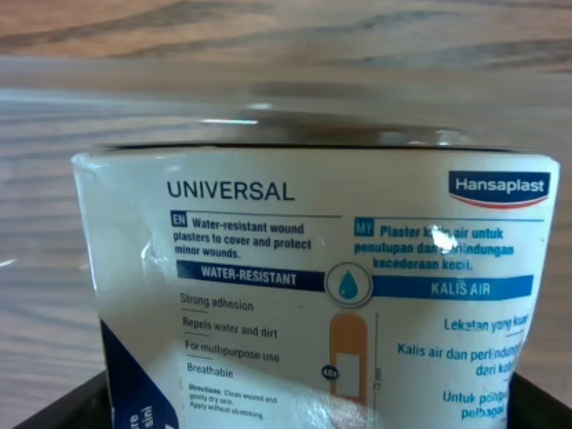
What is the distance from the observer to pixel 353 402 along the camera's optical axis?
0.240 ft

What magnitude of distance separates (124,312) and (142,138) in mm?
106

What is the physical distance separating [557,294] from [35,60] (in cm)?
21.5

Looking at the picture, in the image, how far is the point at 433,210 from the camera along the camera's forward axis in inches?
2.52

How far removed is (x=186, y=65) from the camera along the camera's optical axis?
16.3cm

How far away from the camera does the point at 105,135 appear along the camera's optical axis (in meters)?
0.172

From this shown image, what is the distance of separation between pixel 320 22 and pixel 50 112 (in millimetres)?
106

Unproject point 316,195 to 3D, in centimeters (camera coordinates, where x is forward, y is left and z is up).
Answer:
(6.7, -0.5, 0.3)

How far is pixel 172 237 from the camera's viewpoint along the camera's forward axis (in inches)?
2.90

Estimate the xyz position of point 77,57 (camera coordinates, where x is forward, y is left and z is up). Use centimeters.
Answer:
(16.7, 7.6, 5.7)

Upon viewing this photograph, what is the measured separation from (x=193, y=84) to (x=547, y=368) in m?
0.176

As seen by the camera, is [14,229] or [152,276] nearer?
[152,276]

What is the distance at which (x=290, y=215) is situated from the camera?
0.225ft

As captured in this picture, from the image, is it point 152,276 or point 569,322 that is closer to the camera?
point 152,276

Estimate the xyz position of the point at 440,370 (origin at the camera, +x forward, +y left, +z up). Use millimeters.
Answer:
(69, -24, -24)

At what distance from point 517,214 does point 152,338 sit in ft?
0.206

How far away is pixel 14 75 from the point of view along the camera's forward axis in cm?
17.1

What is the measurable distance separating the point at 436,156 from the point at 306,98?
10.4 centimetres

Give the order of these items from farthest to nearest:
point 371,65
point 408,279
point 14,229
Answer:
point 14,229
point 371,65
point 408,279

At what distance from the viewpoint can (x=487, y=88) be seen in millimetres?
153

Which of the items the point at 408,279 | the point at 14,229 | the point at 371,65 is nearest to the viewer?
the point at 408,279

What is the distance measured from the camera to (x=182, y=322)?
77 mm

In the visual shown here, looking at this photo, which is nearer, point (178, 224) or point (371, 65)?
point (178, 224)
